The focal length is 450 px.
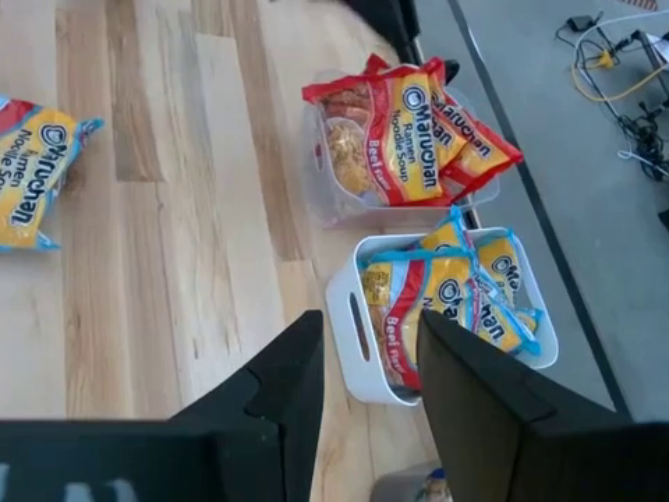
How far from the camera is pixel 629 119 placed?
2413mm

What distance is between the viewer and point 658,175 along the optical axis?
2353 millimetres

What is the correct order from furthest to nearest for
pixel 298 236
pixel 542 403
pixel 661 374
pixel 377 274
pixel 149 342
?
1. pixel 661 374
2. pixel 298 236
3. pixel 377 274
4. pixel 149 342
5. pixel 542 403

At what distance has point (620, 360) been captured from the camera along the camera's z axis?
175.8 centimetres

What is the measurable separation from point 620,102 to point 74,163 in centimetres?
283.9

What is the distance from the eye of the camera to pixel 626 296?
1.92 m

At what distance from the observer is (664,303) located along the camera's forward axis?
201.3cm

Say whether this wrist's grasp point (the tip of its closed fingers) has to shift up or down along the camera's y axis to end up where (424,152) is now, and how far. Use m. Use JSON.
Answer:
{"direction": "up", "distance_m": 0.112}

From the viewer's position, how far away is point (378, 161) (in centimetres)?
42.9

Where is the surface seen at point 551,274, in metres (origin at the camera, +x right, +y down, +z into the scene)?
(0.848, 0.090, 1.785)

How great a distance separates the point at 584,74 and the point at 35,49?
107.67 inches

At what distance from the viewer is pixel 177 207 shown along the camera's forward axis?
1.348 ft

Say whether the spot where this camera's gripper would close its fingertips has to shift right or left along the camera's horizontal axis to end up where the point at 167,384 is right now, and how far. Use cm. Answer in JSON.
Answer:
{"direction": "left", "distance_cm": 14.0}

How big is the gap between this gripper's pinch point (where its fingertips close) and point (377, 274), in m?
0.29

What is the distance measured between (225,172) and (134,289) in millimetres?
145

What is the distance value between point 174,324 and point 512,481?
0.35m

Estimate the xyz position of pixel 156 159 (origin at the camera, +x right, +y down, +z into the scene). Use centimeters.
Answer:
(-16.6, -8.5, 41.9)

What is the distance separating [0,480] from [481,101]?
218.4cm

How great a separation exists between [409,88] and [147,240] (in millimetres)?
276

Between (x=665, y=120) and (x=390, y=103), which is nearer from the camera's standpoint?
(x=390, y=103)

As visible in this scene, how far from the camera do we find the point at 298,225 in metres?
0.46

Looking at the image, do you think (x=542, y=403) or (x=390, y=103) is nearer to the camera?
(x=542, y=403)

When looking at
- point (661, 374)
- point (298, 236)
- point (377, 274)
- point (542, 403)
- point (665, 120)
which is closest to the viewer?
point (542, 403)

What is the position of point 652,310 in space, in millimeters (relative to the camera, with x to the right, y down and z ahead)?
(1375, 256, 1962)

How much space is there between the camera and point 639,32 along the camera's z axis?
8.479ft

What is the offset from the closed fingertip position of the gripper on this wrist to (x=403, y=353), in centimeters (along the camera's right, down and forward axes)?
(4.7, 6.4, 26.2)

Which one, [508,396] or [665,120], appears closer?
[508,396]
